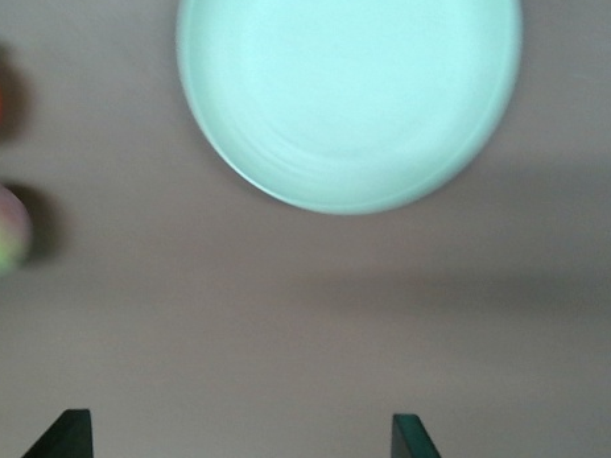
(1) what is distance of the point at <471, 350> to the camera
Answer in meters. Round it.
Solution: 0.42 m
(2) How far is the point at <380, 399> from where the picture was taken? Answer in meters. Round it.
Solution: 0.44 m
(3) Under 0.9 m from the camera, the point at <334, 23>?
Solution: Yes
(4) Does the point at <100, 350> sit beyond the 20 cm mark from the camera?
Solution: Yes
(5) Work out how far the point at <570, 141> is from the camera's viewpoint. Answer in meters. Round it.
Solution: 0.38 m
